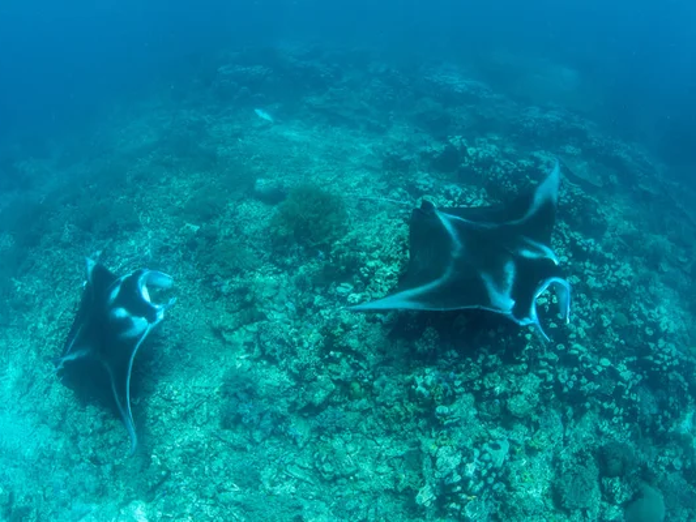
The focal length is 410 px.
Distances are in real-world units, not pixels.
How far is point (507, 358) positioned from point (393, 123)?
1225 cm

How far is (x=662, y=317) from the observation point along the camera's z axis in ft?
25.1

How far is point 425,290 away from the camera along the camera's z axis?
12.8 feet

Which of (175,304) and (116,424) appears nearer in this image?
(116,424)

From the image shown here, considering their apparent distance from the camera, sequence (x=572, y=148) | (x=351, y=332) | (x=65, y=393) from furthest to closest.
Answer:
(x=572, y=148)
(x=65, y=393)
(x=351, y=332)

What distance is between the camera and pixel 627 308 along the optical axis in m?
6.81

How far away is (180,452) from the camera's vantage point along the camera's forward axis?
4.91m

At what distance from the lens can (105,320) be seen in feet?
16.5

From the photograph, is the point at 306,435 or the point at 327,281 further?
the point at 327,281

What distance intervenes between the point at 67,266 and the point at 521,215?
27.3 ft

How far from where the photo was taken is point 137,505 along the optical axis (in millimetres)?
4748

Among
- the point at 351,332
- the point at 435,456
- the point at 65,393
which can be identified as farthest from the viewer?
the point at 65,393

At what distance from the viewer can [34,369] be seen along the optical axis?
6.82 m

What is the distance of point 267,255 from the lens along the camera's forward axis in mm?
6844

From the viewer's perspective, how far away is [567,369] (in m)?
5.23

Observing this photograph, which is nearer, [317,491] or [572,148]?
[317,491]

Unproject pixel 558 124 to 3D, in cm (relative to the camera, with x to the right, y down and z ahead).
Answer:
(795, -516, 1541)

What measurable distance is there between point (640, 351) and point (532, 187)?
3.27 m

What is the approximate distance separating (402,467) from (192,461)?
2460 millimetres

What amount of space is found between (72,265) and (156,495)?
17.6 ft

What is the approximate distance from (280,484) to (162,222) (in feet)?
19.6

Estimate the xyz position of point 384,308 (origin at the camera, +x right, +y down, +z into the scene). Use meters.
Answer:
(0.32, 0.41, 3.56)

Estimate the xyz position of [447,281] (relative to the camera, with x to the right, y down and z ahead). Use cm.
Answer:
(97, 20, 398)
